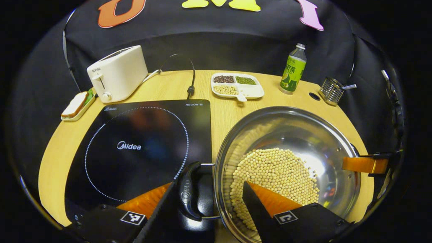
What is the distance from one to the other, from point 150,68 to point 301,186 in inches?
29.80

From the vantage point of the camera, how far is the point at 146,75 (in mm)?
496

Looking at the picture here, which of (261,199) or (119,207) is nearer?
(119,207)

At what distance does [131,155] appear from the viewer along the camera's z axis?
17.2 centimetres

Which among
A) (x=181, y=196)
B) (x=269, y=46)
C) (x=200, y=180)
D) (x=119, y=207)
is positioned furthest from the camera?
(x=269, y=46)

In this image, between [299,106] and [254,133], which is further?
[299,106]

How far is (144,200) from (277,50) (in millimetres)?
760

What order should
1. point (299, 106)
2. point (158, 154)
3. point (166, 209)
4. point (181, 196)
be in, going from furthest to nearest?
1. point (299, 106)
2. point (158, 154)
3. point (181, 196)
4. point (166, 209)

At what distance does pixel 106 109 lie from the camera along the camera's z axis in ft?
0.831

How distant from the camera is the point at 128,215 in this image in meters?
0.051

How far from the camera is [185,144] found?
199 mm

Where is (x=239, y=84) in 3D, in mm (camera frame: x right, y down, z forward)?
(77, -138, 418)

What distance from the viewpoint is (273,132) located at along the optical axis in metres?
0.237

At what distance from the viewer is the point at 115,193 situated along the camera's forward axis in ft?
0.394

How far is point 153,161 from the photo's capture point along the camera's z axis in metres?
0.169

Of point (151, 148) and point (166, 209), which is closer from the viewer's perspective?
point (166, 209)

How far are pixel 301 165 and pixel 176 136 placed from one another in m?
0.242

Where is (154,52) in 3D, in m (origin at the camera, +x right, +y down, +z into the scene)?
(-0.283, -0.377, 0.511)

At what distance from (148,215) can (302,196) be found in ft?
0.766

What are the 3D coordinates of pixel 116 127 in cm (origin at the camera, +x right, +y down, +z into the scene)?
(-19.7, 1.0, 21.2)

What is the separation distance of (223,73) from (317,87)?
51.7 cm

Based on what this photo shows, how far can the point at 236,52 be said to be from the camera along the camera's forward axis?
0.557 metres

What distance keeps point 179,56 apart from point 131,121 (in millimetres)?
473
